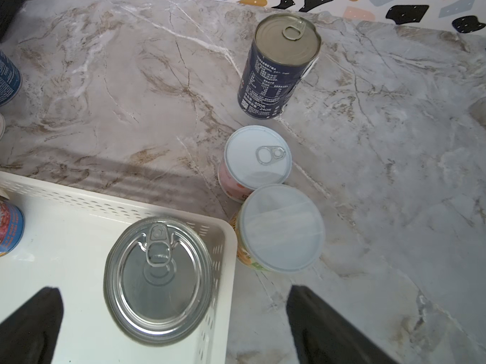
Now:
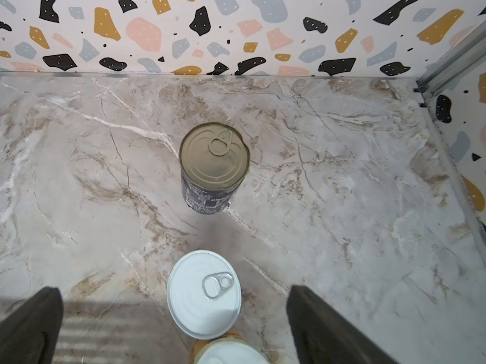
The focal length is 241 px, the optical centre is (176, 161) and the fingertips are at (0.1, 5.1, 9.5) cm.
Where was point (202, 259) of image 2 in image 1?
[258, 134]
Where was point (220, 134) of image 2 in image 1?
[294, 24]
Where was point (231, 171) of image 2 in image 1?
[303, 53]
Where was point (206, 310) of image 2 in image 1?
[258, 170]
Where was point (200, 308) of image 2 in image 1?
[252, 169]
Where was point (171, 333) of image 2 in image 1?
[215, 203]
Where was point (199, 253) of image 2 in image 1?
[256, 129]
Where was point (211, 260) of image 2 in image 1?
[266, 136]
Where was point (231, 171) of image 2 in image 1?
[303, 53]
